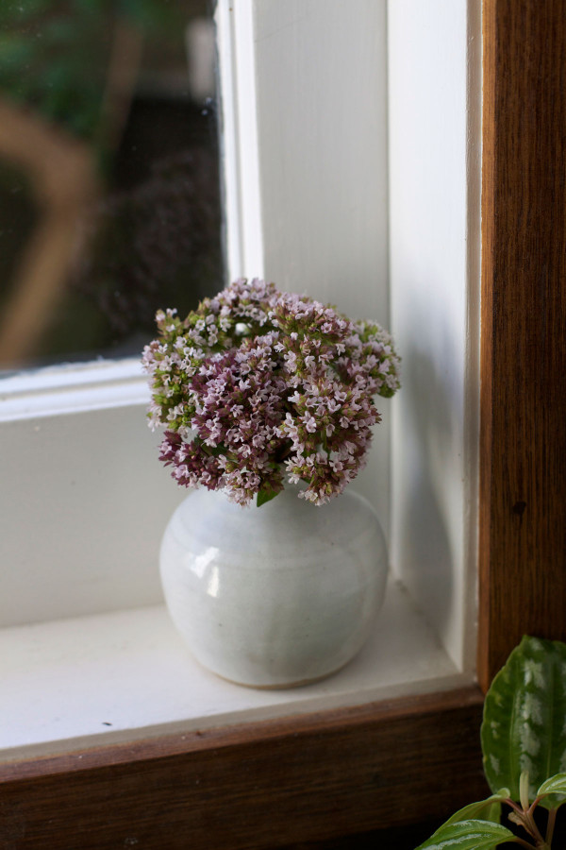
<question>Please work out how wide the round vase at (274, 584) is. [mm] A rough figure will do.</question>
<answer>93</answer>
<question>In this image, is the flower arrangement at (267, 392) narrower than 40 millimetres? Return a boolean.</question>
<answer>False</answer>
